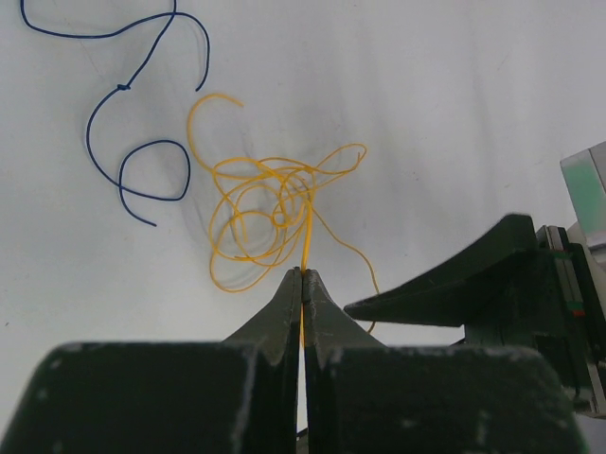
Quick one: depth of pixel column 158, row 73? It's 283mm away.
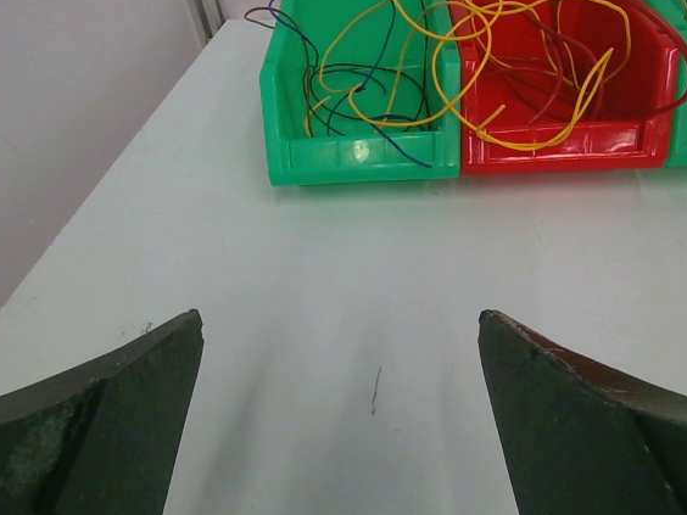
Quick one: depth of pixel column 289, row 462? It's 220mm away.
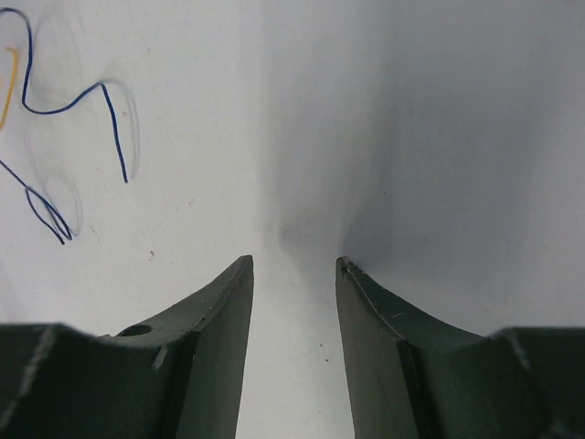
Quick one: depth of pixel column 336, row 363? It's 171mm away.
